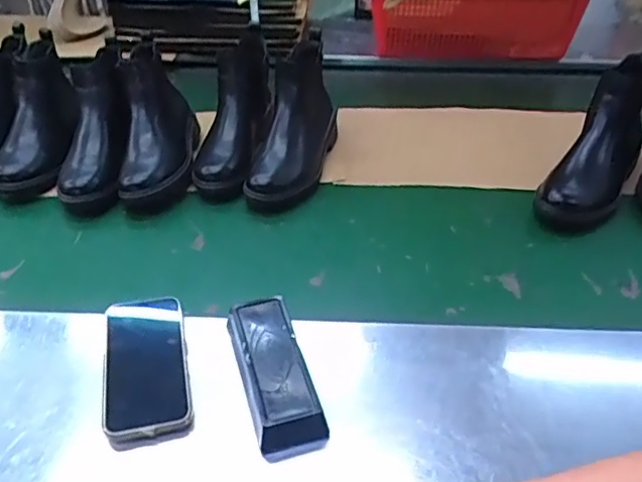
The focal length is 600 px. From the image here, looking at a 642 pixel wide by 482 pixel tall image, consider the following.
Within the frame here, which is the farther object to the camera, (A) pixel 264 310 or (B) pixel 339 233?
(B) pixel 339 233

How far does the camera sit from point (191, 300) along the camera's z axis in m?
0.719

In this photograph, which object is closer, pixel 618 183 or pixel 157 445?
pixel 157 445

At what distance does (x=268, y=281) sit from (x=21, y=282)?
312 millimetres

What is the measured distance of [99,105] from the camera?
865 millimetres

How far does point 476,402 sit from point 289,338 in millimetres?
193

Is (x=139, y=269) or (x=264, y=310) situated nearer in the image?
(x=264, y=310)

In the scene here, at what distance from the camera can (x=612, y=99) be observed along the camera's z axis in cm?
86.8

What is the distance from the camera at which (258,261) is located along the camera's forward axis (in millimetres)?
763

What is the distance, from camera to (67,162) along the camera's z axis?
863mm

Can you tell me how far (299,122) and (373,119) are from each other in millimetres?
287

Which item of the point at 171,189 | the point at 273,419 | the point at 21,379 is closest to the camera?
the point at 273,419

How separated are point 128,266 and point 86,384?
20.7cm

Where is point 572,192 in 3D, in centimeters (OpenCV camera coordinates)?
(35.3, -6.8, 84.0)

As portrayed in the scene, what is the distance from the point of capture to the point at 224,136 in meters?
0.857

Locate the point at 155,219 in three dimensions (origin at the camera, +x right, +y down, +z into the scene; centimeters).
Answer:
(-23.3, -3.1, 84.4)

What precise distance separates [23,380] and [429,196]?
581mm

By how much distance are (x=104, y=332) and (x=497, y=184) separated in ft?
2.765

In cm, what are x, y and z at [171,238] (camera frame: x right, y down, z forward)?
(-20.2, -0.3, 80.9)

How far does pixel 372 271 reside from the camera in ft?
2.501

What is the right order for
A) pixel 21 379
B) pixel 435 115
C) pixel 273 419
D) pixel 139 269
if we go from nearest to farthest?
pixel 273 419 < pixel 21 379 < pixel 139 269 < pixel 435 115

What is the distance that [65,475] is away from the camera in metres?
0.527

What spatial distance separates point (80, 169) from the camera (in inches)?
32.88
